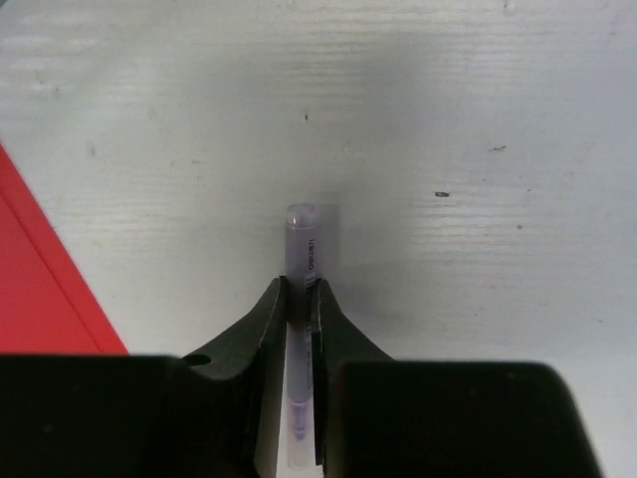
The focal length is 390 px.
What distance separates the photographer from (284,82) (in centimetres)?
12.4

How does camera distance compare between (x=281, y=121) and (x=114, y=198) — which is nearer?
(x=281, y=121)

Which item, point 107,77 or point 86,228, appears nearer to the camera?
point 107,77

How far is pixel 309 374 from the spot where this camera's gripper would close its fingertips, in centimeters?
3.7

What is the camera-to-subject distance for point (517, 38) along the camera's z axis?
109 mm

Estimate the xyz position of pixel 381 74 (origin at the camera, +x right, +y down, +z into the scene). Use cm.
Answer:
(1.9, -5.2, 11.8)

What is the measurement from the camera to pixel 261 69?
0.12 m

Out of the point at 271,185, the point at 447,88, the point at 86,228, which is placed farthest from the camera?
the point at 86,228

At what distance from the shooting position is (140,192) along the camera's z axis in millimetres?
147

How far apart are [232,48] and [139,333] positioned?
125 millimetres

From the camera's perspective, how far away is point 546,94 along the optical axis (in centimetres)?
11.2

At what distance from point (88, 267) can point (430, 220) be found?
0.461ft

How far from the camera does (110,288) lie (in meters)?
0.17

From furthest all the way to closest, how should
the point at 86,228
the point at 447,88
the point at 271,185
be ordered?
the point at 86,228 → the point at 271,185 → the point at 447,88

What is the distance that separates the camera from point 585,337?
5.44 inches

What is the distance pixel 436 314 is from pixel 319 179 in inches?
2.58

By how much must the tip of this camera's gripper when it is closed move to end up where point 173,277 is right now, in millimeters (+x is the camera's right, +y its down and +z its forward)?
(-53, -3, 9)

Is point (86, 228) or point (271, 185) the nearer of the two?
point (271, 185)

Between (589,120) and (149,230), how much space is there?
0.15 m

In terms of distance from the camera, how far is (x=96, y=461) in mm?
29

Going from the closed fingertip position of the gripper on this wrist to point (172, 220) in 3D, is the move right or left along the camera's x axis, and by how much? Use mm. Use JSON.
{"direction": "left", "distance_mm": 50}

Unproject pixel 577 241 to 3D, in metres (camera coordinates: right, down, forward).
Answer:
(0.085, -0.001, 0.126)

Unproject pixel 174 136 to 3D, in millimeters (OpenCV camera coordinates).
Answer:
(-51, -38, 136)

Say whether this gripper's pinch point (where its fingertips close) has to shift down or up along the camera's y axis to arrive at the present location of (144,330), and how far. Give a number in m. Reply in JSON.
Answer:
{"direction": "down", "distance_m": 0.021}

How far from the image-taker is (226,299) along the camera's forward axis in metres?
0.16

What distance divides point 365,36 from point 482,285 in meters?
0.09

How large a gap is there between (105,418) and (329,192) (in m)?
0.11
